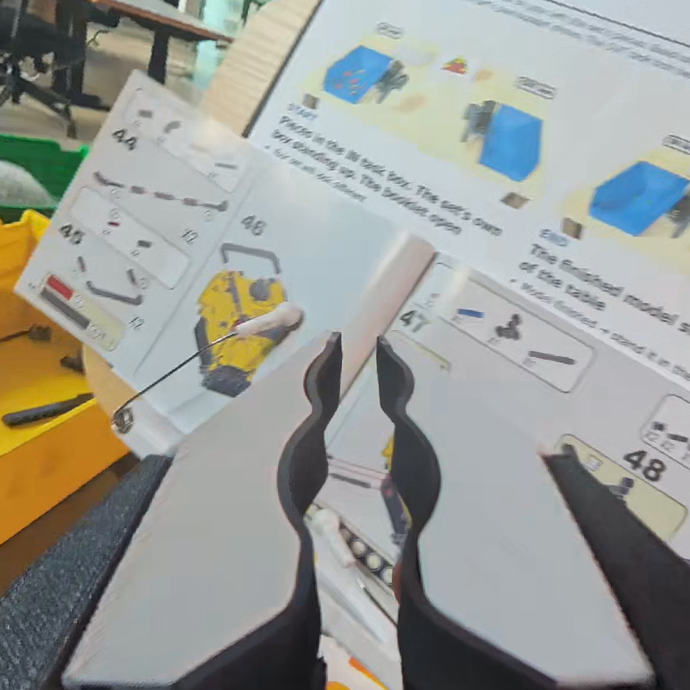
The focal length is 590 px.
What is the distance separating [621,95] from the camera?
225 mm

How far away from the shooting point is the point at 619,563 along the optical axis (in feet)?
0.239

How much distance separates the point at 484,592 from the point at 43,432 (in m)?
0.328

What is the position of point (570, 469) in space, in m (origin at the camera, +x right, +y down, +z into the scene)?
(0.035, 0.020, 0.090)

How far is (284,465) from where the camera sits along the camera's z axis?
9.2 centimetres

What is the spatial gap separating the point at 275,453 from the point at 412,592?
0.111 feet

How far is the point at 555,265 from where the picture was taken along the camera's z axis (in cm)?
21.9

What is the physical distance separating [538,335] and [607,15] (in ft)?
0.422

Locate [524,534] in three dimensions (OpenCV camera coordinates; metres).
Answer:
(0.025, 0.026, 0.078)

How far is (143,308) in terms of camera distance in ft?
0.957

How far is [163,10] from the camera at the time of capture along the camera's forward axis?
3.373 metres

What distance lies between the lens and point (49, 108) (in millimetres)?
3887

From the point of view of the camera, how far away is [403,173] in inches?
9.94

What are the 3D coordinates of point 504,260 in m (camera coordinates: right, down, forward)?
(0.062, -0.031, 0.227)

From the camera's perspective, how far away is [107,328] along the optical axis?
0.298 metres
